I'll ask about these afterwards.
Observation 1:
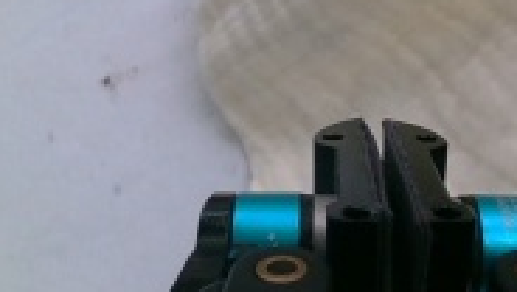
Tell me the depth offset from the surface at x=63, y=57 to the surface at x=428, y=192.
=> -14.3 centimetres
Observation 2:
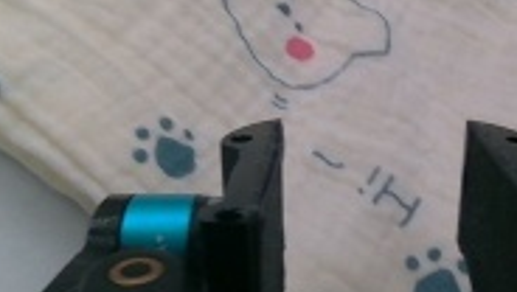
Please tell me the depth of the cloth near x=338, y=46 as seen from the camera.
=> 17.7 centimetres
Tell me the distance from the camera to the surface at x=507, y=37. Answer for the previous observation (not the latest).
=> 15.6 centimetres
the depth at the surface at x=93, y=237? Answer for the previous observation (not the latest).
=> 18.3 centimetres
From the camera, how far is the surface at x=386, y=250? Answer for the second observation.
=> 13.5 centimetres
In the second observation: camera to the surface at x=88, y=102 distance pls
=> 13.6 centimetres
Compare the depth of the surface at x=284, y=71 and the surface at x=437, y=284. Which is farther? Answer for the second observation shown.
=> the surface at x=284, y=71
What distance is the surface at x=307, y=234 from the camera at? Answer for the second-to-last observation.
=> 8.4 centimetres
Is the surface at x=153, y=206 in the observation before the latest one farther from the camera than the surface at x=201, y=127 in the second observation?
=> yes
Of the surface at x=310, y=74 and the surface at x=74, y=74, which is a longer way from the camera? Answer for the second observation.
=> the surface at x=310, y=74
